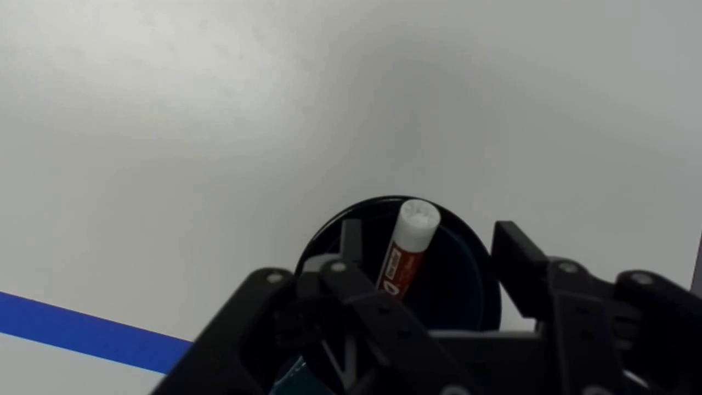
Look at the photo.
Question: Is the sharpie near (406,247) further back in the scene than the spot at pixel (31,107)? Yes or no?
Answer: no

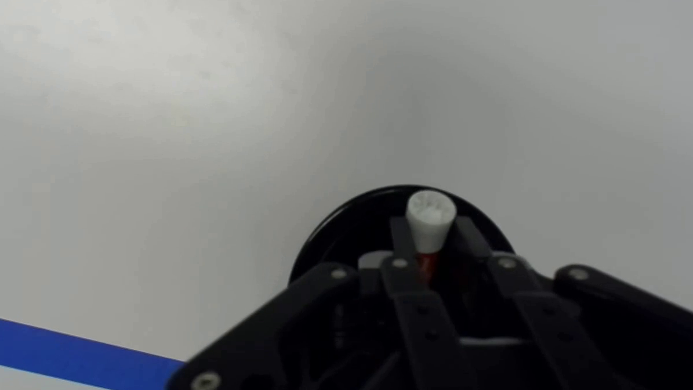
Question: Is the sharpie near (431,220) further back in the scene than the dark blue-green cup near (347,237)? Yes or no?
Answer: no

